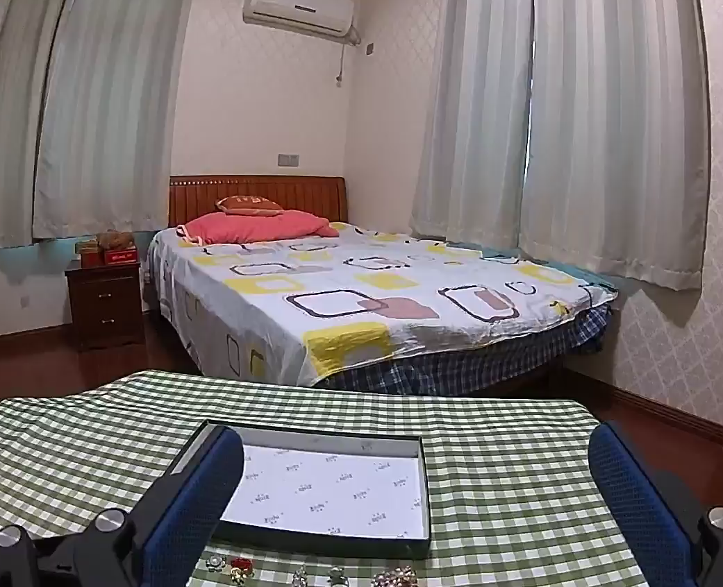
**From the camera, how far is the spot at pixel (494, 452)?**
I'd say 0.594 meters.

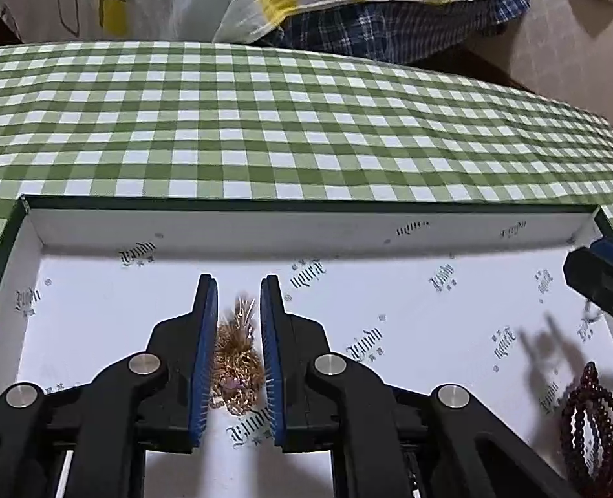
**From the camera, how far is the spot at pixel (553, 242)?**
I'd say 0.230 meters.

